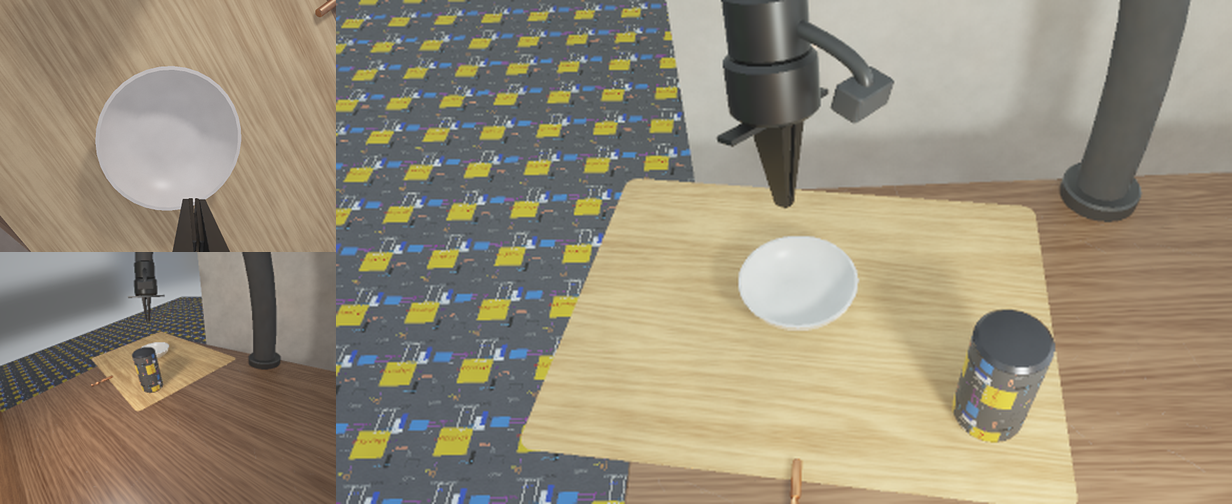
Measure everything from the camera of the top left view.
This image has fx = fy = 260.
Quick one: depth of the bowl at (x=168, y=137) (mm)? Around 254 millimetres
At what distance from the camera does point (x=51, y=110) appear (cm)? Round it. Around 24 centimetres
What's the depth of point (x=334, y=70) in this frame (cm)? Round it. Around 27 centimetres
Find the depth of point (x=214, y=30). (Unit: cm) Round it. Around 25 centimetres
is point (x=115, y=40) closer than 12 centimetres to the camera Nope
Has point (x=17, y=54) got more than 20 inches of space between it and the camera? Nope
